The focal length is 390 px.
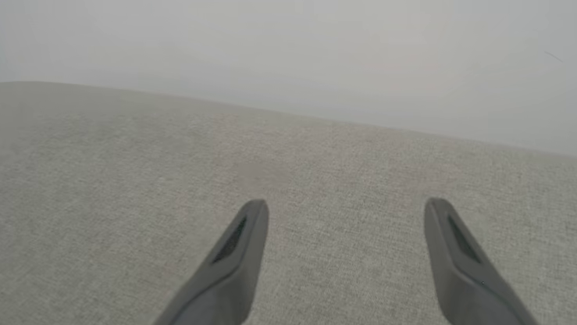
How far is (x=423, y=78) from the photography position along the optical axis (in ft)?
1.40

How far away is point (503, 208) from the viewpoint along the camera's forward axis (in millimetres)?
227

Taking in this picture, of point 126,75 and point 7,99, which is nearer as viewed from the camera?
point 7,99

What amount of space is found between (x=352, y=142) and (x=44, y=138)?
27.8 centimetres

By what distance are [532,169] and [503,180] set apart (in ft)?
0.09

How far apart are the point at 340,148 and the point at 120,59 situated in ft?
1.53

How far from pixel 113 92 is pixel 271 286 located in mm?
339

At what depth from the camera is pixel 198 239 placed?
23.7 centimetres

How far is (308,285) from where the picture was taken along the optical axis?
200 millimetres

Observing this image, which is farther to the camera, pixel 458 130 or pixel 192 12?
pixel 192 12

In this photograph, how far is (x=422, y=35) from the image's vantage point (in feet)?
1.31

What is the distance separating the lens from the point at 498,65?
1.249 feet

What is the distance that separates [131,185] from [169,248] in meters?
0.08

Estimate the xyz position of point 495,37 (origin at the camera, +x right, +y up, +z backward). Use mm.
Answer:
(211, 127, -366)

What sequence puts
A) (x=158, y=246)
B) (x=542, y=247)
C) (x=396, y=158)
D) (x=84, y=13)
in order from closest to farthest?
(x=542, y=247) < (x=158, y=246) < (x=396, y=158) < (x=84, y=13)

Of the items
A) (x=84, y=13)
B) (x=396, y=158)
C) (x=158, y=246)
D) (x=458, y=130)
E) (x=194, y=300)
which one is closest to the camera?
(x=194, y=300)

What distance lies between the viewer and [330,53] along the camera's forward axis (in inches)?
18.08

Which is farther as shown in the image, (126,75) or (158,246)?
(126,75)

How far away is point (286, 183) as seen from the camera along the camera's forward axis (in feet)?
0.89

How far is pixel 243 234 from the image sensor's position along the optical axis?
0.10 metres

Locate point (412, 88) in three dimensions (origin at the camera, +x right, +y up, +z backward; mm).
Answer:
(147, 87, -440)

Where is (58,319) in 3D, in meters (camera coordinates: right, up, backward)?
(-0.114, -0.078, -0.208)

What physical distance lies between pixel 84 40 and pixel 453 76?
55.6cm
